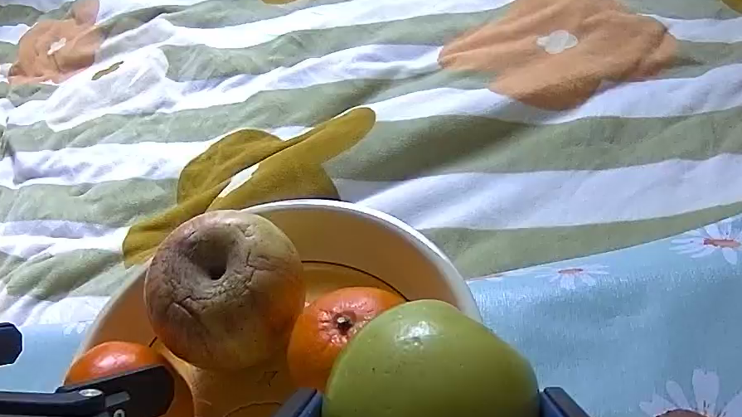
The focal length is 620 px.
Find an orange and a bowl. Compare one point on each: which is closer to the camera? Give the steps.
Orange: pixel (336, 314), depth: about 23.7 cm
Bowl: pixel (345, 243), depth: about 29.6 cm
Comparison: 23.7 < 29.6
Closer to the camera: orange
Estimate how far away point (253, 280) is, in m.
0.244
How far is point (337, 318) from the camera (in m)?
0.234
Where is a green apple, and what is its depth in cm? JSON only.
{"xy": [428, 404], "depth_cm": 12.0}
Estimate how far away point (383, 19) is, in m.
0.817
